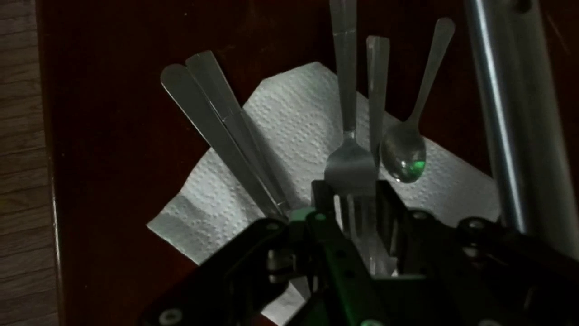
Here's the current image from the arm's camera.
Which is further into the scene, the paper towel near 305,112 or the fork near 346,160?
Answer:
the paper towel
Distance, the fork near 346,160 to the paper towel near 305,112? (in inches)
Answer:
1.8 in
Tell which is farther away: the point at 277,115 or the point at 427,263.
Answer:
the point at 277,115
What's nearer the camera in this picture, the point at 37,197 or the point at 359,55?
Answer:
the point at 359,55
How far is the point at 418,219 from where the picture was taken? (in inches)
Answer:
4.9 in
depth of the point at 112,280
(in inches)
Answer:
7.3 in
What's the as-the-crow-flies distance from the point at 37,197 to the point at 427,263? (in inches)
Answer:
45.5 in
